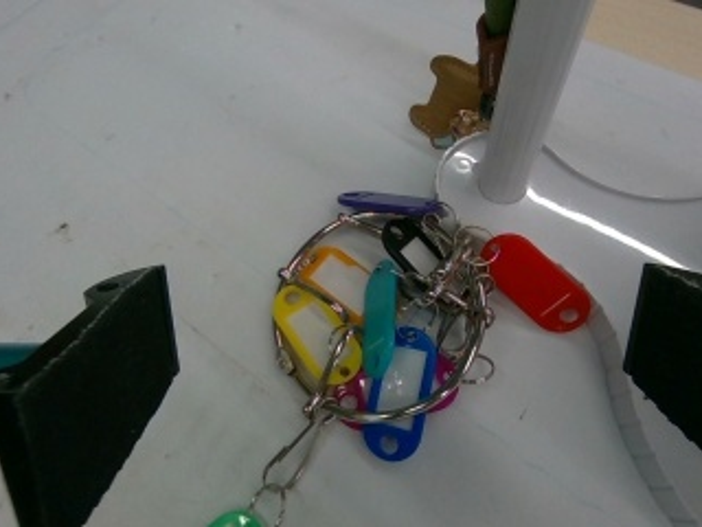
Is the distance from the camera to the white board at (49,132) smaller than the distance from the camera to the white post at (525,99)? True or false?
false

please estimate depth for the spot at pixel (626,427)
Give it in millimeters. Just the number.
165

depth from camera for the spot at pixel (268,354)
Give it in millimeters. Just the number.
195

